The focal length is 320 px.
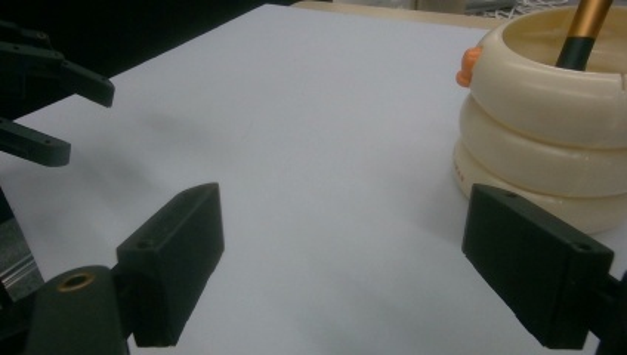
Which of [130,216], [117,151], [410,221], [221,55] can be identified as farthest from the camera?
[221,55]

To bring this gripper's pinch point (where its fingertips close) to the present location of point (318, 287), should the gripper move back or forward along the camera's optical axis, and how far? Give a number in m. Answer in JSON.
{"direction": "forward", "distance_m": 0.079}

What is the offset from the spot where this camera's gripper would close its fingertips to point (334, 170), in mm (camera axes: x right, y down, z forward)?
(9, -12, 147)

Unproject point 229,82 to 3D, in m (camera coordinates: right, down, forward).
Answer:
(-0.104, -0.119, 0.402)

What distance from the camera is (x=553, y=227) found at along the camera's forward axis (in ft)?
0.236

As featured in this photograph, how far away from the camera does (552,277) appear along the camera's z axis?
0.068 m

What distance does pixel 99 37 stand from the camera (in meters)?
0.779

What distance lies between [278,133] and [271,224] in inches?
4.21

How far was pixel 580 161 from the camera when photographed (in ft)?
0.478

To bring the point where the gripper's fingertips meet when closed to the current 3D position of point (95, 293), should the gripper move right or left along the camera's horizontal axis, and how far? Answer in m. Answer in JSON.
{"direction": "left", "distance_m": 0.048}

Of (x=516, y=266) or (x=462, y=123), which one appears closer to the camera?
(x=516, y=266)

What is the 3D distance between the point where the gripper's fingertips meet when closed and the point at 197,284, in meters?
0.054

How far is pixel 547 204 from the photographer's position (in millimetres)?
167

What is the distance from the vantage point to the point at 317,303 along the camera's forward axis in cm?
18.5

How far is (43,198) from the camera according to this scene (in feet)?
0.963

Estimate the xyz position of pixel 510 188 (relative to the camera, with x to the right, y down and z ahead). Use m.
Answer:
(0.108, 0.006, 0.174)

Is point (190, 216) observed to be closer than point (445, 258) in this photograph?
Yes

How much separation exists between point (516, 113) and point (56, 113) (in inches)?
19.97

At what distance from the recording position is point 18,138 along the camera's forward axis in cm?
20.4

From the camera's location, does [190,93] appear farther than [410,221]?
Yes

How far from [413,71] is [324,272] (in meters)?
0.254

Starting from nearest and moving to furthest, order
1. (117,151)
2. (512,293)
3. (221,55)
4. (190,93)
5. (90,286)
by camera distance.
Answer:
(90,286) → (512,293) → (117,151) → (190,93) → (221,55)

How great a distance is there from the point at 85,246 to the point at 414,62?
364 millimetres

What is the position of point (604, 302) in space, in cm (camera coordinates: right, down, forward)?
(5.7, 2.5, 6.3)

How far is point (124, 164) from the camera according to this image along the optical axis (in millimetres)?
313

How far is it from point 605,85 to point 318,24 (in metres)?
0.431

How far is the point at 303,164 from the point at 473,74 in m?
0.145
